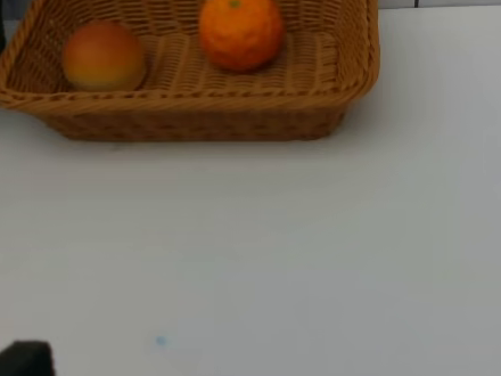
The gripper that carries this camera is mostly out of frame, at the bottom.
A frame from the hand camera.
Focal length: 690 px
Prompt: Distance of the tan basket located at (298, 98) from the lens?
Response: 489 millimetres

